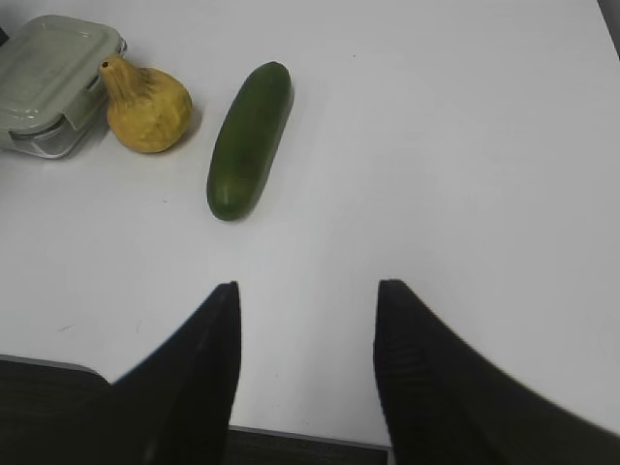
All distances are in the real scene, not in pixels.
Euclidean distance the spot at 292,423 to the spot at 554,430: 272mm
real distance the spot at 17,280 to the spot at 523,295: 381mm
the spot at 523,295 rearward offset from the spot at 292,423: 52mm
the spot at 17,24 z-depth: 531mm
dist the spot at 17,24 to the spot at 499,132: 527mm
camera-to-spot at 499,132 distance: 454mm
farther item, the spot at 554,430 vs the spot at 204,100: The spot at 204,100
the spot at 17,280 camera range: 361mm
